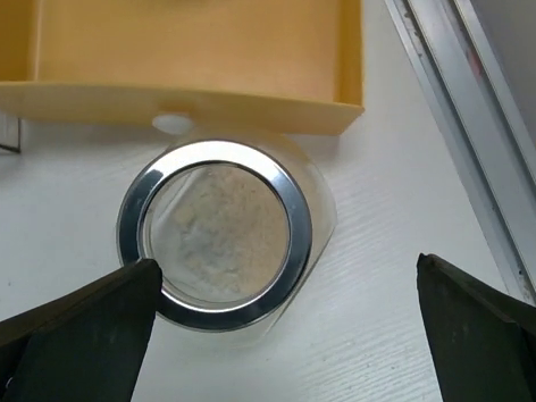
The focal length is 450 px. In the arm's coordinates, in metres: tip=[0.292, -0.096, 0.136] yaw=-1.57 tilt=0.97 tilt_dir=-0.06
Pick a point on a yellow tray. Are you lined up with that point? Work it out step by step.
Yellow tray: pixel (165, 34)
Where the gripper would land if lowered straight down: (286, 265)
Offset right in the picture ≈ -0.067 m
Offset up in the picture ≈ 0.131 m
Picture right, in the arm's axes = (cos(yaw), sin(yaw)) = (cos(-1.57), sin(-1.57)) = (0.001, -1.000)
Picture up, in the arm's axes = (-sin(yaw), cos(yaw)) = (1.000, 0.001)
Move = offset right × picture right + offset up × picture up = -0.067 × (0.001, -1.000) + 0.131 × (1.000, 0.001) = (0.131, 0.067) m
New position = tip + move = (0.292, -0.096) + (0.131, 0.067) = (0.423, -0.029) m
Distance to move = √(0.131² + 0.067²) = 0.147 m
Lined up (within 0.02 m)? 0.147 ≥ 0.02, so no
